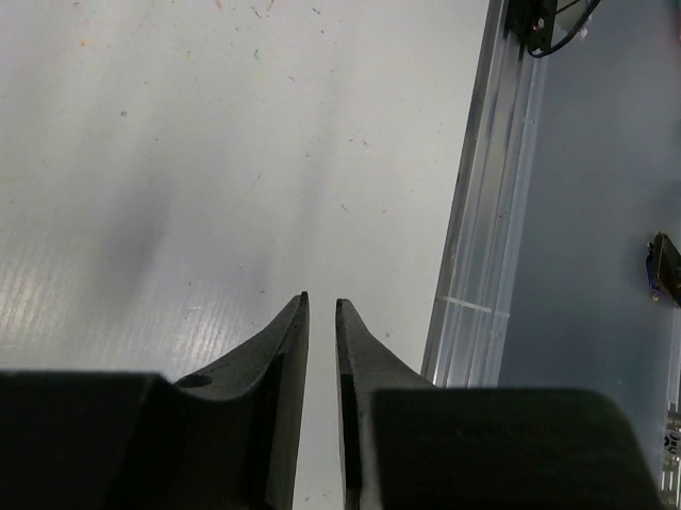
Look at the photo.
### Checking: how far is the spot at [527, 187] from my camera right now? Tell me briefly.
Approximately 0.458 metres.

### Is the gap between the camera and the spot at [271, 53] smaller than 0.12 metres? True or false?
false

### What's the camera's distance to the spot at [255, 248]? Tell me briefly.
Approximately 0.293 metres.

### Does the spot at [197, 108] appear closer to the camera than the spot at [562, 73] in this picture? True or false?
true

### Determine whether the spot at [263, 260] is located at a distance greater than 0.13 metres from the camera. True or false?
true

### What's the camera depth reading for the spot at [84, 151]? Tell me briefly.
Somewhere near 0.239 metres.

